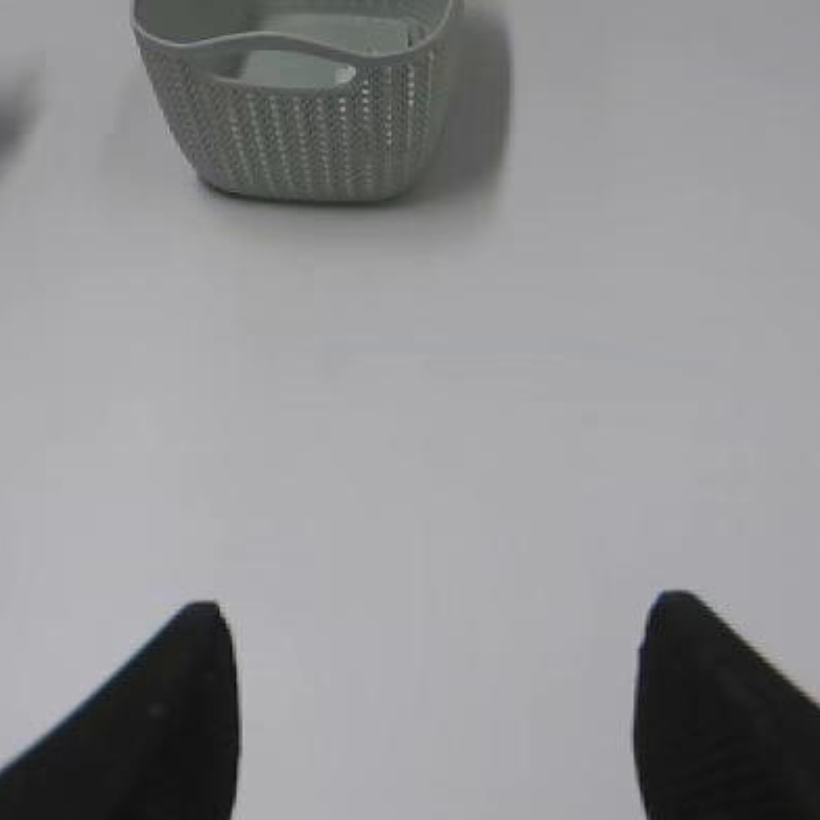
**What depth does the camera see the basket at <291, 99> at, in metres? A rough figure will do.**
0.46 meters

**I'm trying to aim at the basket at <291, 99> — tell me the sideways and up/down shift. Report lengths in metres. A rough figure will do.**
0.06 meters left, 0.03 meters up

